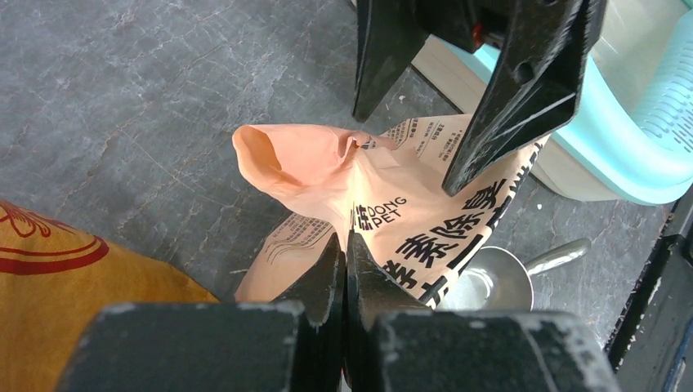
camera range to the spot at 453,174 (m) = 0.187
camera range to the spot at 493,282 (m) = 0.356
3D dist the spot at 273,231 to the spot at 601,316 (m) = 0.373
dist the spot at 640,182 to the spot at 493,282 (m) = 0.165
